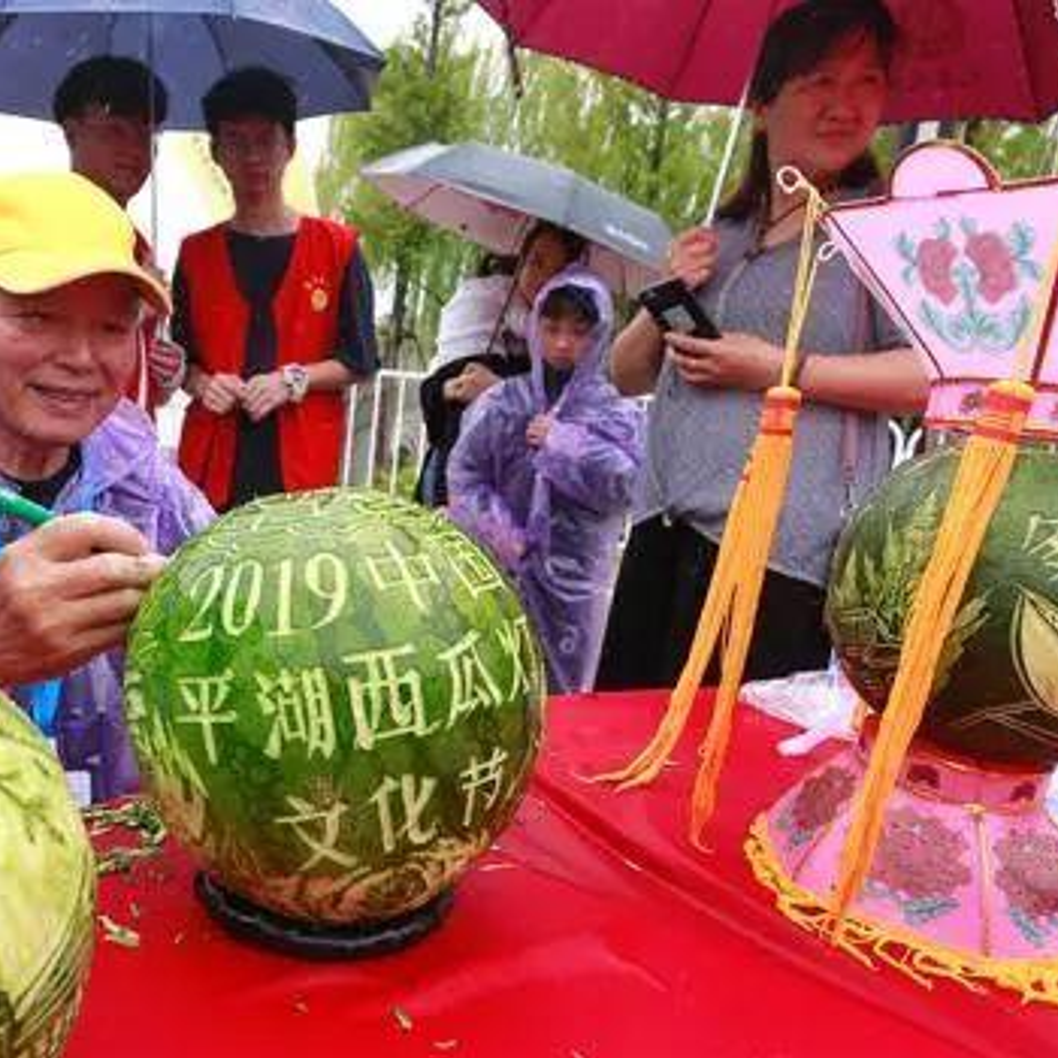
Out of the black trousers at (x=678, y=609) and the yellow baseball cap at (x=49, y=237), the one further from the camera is the black trousers.
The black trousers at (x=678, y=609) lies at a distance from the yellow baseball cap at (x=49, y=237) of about 96.7cm.
